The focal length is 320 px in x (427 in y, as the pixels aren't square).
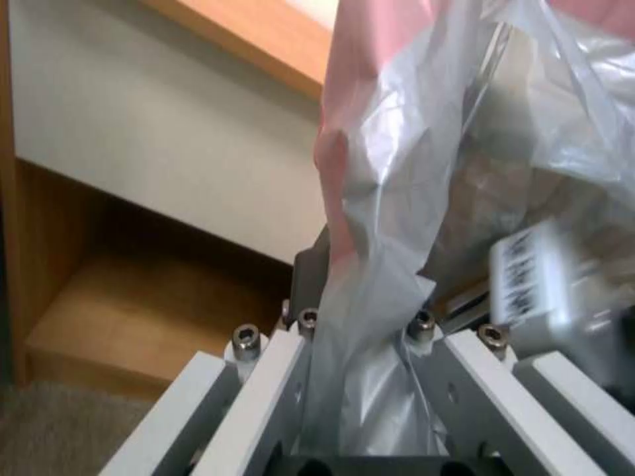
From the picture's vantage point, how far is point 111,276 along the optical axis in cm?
50.8

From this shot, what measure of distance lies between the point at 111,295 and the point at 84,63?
0.313 metres

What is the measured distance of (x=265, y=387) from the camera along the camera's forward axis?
7.6 cm

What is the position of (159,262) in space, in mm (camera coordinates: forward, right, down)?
(568, -278, 34)

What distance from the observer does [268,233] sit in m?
0.343

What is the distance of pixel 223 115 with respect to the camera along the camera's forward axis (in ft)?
0.942

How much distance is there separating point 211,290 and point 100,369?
0.628 ft

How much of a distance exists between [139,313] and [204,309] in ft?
0.324

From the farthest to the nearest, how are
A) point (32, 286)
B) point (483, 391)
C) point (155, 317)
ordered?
point (155, 317)
point (32, 286)
point (483, 391)

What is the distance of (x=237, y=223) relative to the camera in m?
0.335

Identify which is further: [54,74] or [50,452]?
[50,452]

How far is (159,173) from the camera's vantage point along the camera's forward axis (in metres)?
0.304

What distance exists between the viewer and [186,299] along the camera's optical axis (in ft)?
1.794

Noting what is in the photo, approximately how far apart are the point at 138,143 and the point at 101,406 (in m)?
0.336

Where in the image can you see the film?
(370, 331)

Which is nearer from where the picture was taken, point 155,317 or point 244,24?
point 244,24

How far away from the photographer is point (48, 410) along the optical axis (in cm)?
43.5

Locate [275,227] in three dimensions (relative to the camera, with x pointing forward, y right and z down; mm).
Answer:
(341, -44, -8)
